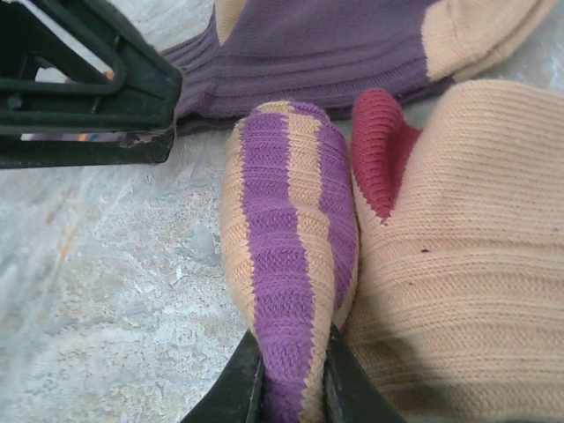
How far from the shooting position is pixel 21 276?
21.8cm

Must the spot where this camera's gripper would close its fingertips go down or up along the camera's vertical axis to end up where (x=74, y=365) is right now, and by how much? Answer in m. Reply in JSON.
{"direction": "down", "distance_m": 0.036}

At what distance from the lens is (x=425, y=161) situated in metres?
0.095

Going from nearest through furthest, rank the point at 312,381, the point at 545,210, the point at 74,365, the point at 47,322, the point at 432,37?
the point at 312,381 < the point at 545,210 < the point at 432,37 < the point at 74,365 < the point at 47,322

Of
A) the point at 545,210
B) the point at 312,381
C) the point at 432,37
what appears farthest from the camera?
the point at 432,37

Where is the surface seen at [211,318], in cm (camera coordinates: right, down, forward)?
(-2.9, 4.1, 13.2)

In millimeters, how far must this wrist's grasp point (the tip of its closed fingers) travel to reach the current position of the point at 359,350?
20

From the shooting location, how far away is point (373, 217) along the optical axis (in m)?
0.098

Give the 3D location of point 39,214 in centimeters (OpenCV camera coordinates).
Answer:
(-17.9, 0.2, 24.8)

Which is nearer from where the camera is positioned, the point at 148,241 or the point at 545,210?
the point at 545,210

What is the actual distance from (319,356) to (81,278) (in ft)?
0.539

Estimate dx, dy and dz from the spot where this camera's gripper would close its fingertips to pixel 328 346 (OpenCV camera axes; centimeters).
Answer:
(0.7, -0.6, -2.1)

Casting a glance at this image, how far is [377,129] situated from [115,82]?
7.1cm

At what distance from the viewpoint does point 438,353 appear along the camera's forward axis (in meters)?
0.084

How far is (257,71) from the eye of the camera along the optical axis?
17.5cm

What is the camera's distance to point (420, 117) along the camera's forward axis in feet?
0.424

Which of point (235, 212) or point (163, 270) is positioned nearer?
point (235, 212)

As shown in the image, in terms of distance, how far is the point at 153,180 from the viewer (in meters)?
0.197

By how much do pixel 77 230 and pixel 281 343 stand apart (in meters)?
0.190

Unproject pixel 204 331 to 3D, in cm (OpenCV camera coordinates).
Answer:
(-3.1, 4.5, 13.1)

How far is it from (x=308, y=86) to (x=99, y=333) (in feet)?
0.481

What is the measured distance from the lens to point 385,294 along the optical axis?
0.306 feet

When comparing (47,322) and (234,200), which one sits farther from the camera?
(47,322)

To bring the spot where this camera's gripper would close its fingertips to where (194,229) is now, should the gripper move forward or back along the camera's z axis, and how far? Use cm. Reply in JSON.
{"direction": "forward", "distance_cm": 6.6}

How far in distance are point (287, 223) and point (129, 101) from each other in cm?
4.7

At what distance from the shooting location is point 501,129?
0.293ft

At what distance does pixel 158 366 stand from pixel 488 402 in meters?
0.112
